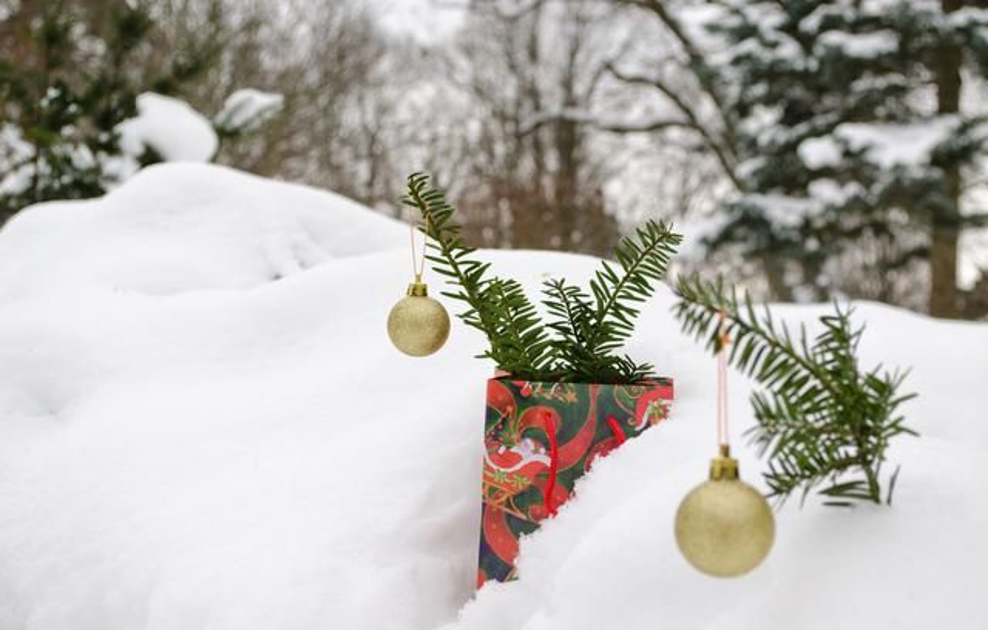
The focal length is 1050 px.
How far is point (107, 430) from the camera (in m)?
0.739
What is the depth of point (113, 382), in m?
0.809
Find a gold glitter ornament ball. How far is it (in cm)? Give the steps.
Position in the image: (724, 522)
Edge pixels: (723, 448), (726, 576)
Size in pixels = √((726 - 723)² + (576 - 448)²) = 128 px
Real size ≈ 5.3 cm
Distance from the camera = focal length × real size / size in pixels = 1050 × 5.3 / 128 = 43.5 cm
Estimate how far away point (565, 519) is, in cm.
56.4
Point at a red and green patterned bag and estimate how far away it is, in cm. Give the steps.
Position in the image: (550, 451)
Edge pixels: (477, 585), (659, 379)
Size in pixels = √((659 - 477)² + (585 - 379)²) = 275 px
Real size ≈ 15.0 cm
Distance from the camera = focal length × real size / size in pixels = 1050 × 15.0 / 275 = 57.3 cm
